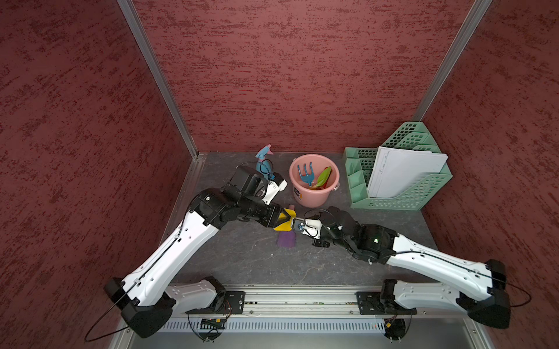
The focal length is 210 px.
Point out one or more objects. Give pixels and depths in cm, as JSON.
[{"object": "green plastic file organizer", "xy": [360, 162], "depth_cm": 108.6}]
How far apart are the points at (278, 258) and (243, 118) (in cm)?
69.8
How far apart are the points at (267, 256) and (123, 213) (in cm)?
54.3
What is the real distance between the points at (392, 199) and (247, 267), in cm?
68.9
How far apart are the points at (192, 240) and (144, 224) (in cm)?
57.1
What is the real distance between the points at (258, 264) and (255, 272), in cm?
3.0
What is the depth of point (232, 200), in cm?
49.4
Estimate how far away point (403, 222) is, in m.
0.967
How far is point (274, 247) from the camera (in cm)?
89.0
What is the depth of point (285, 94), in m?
0.976
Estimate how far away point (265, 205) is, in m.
0.575
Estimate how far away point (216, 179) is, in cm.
111.3
